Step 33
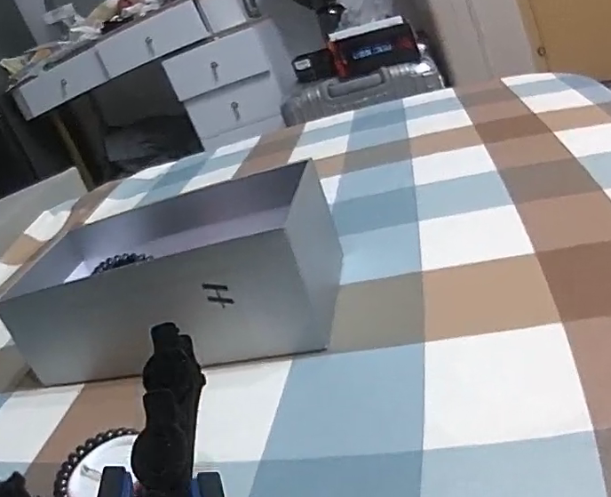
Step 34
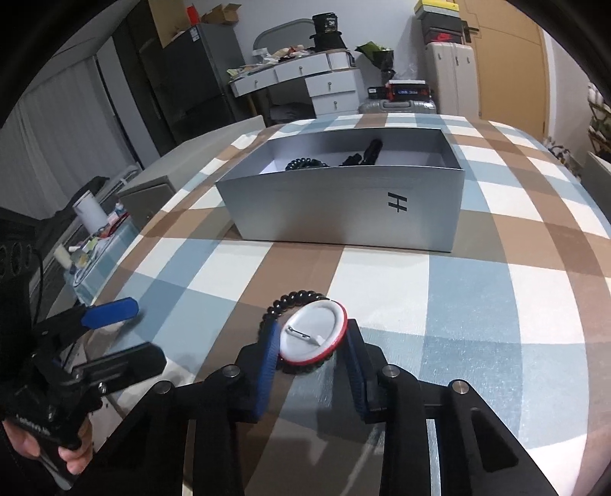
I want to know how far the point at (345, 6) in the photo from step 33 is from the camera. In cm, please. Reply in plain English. The picture puts the point at (345, 6) in the photo from step 33 at a depth of 199.3 centimeters.
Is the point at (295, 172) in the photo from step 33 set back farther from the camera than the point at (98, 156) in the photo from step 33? No.
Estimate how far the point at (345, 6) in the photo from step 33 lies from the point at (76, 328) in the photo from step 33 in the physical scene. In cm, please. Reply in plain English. Between the point at (76, 328) in the photo from step 33 and the point at (345, 6) in the photo from step 33, the distance is 200.4 centimeters.
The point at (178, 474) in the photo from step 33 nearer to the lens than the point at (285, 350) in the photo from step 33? Yes.
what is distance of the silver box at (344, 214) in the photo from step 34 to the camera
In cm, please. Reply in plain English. The silver box at (344, 214) in the photo from step 34 lies at roughly 15.8 centimeters from the camera.
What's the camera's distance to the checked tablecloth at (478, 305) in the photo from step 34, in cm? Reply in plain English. The distance between the lens and the checked tablecloth at (478, 305) in the photo from step 34 is 11.6 centimeters.
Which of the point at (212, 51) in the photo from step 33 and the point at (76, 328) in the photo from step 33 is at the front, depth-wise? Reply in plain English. In the depth comparison of the point at (212, 51) in the photo from step 33 and the point at (76, 328) in the photo from step 33, the closer one is the point at (76, 328) in the photo from step 33.
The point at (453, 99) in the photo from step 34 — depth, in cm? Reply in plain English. Seen from the camera, the point at (453, 99) in the photo from step 34 lies at a depth of 100.5 centimeters.
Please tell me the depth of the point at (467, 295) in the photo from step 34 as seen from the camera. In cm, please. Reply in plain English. The camera sees the point at (467, 295) in the photo from step 34 at a depth of 12.3 centimeters.
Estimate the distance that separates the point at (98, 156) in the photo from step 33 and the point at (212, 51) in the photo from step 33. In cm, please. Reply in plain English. As the crow flies, the point at (98, 156) in the photo from step 33 to the point at (212, 51) in the photo from step 33 is 80.7 centimeters.
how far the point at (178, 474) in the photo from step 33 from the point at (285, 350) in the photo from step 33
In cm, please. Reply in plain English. A string stretched from the point at (178, 474) in the photo from step 33 to the point at (285, 350) in the photo from step 33 would measure 15.6 centimeters.
